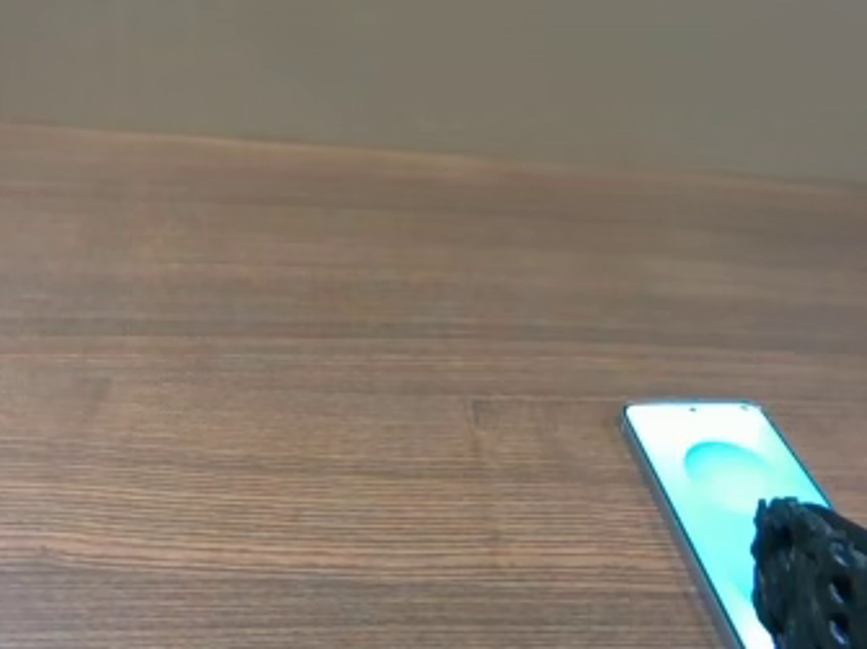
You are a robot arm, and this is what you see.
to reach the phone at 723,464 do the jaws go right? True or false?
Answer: True
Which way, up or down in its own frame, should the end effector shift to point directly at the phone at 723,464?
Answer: Down
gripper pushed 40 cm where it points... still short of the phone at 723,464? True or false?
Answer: False
